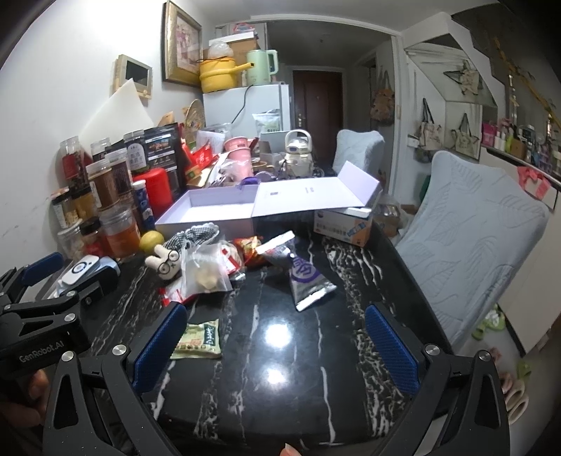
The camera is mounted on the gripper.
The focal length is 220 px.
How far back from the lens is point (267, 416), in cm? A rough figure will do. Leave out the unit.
16
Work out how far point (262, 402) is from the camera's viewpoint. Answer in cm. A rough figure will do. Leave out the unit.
18
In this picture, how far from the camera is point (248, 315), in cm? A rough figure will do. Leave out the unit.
29
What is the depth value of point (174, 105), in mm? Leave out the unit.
868
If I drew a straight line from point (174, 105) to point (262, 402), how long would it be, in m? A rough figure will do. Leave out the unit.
1.21
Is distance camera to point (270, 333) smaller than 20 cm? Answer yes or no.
no
